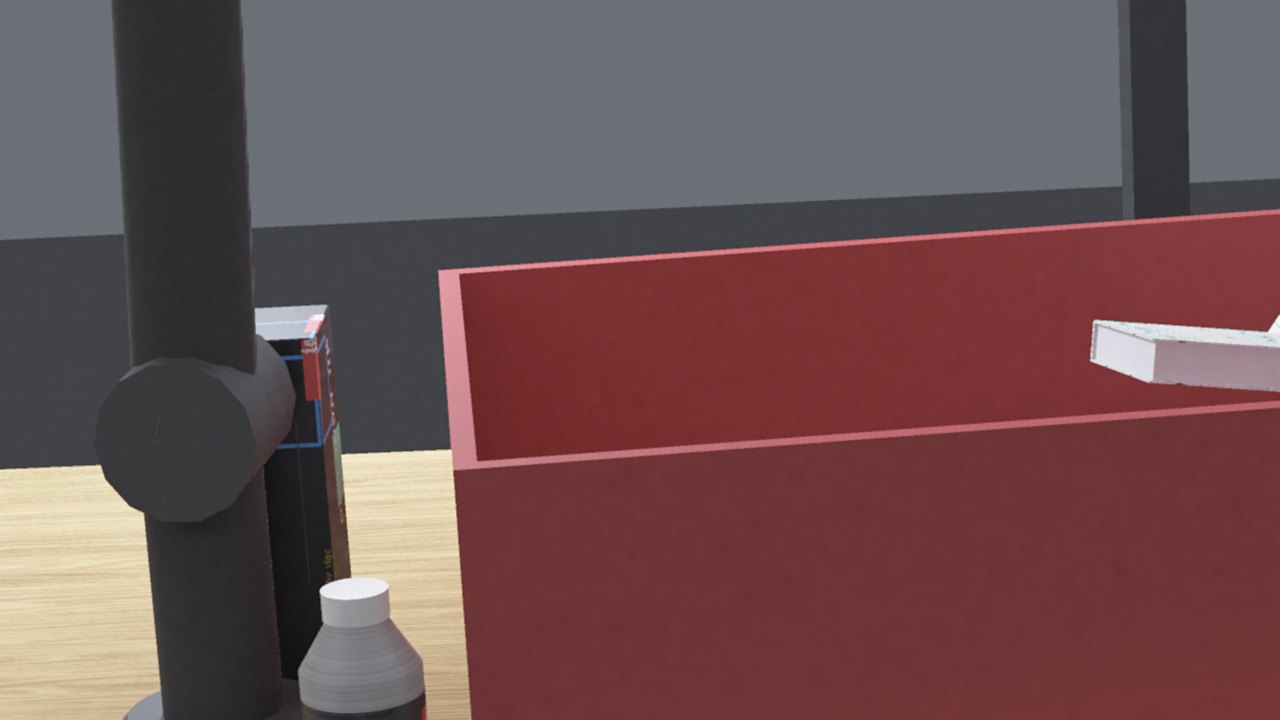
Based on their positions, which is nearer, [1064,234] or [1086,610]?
[1086,610]

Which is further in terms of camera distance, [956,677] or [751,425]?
[751,425]

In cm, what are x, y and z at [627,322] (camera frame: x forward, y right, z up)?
(189.5, -0.7, 2.0)

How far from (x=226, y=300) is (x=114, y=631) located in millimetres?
361

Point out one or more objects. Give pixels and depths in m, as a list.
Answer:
- bottle (361, 659): 1.506 m

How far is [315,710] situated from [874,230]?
4518 millimetres

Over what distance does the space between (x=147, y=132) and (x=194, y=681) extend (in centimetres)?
25.6

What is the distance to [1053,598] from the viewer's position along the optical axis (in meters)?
1.538

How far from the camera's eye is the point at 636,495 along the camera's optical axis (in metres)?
1.513

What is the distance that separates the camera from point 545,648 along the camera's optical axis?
5.010 ft

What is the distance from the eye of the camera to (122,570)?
196.5 cm

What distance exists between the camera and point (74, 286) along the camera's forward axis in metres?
5.923

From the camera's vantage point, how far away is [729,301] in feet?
6.221

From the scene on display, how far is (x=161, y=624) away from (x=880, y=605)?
334mm

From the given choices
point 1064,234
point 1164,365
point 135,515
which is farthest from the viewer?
point 135,515

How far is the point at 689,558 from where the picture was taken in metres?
1.522

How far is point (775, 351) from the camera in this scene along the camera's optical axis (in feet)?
6.249

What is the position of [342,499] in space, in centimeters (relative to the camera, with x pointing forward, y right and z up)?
(172.4, -14.8, -6.9)
